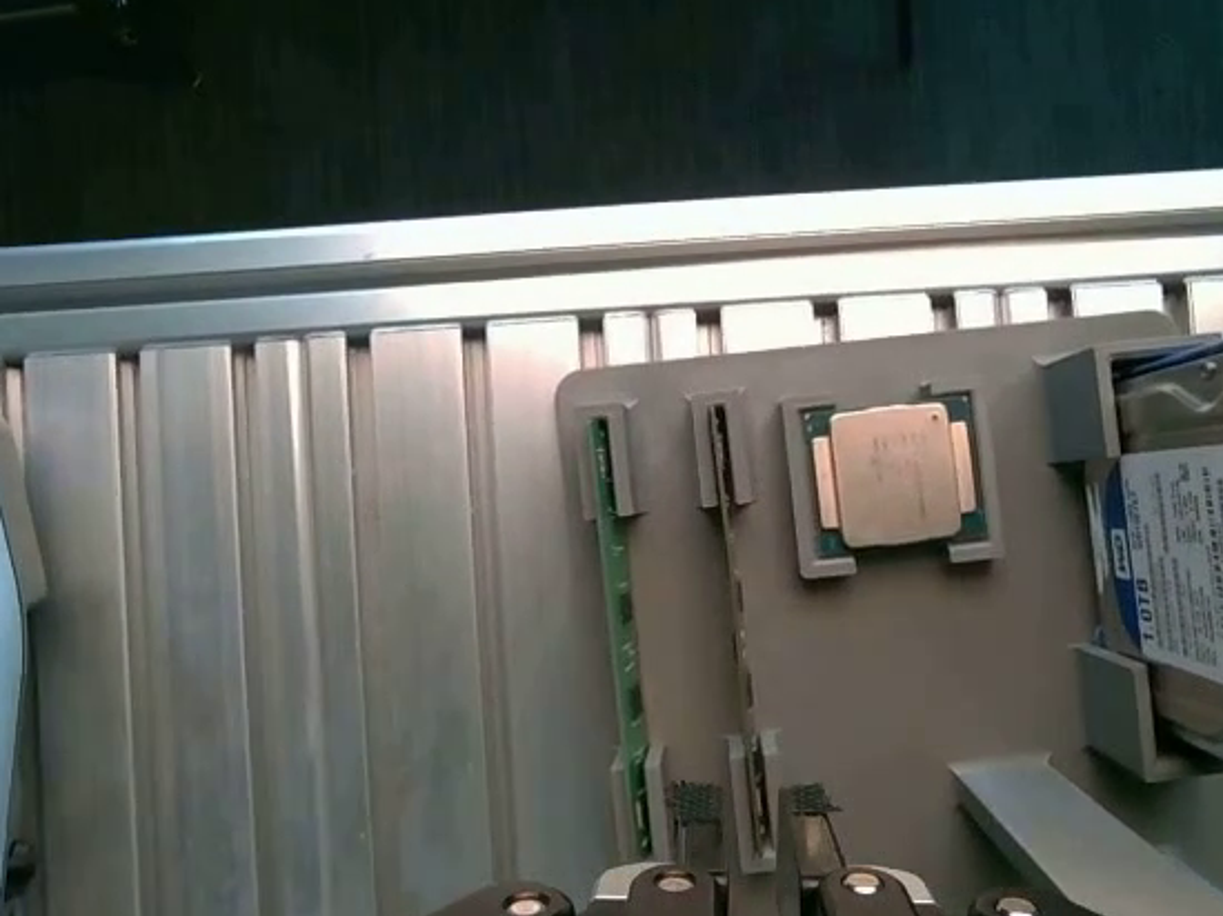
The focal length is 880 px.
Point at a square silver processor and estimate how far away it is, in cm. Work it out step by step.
Location: (897, 472)
Edge pixels: (887, 408), (903, 543)
Apparent span = √((903 − 887)² + (543 − 408)²) = 136 px
Real span ≈ 4.2 cm
Distance = focal length × real span / apparent span = 880 × 4.2 / 136 = 27.2 cm
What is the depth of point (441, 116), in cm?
116.7
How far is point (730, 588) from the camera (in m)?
0.27
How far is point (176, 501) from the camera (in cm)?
29.6
